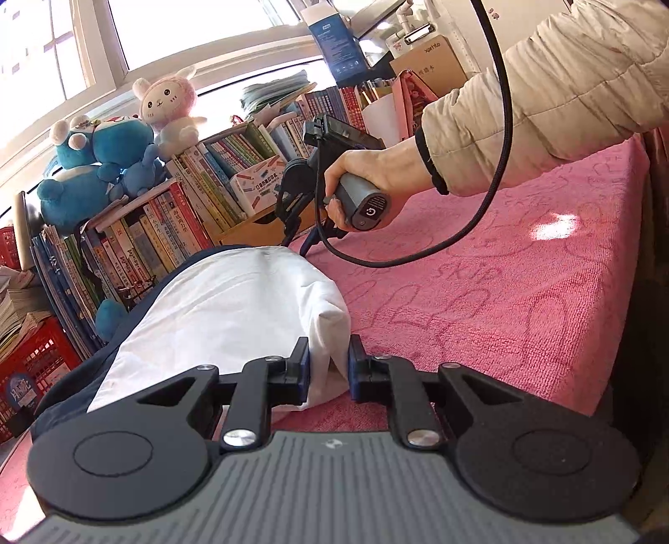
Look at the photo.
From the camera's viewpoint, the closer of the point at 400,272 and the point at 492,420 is the point at 492,420.
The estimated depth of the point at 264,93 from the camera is 0.696 m.
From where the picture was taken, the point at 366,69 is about 0.722 m away.
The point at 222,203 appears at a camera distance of 0.657 m.
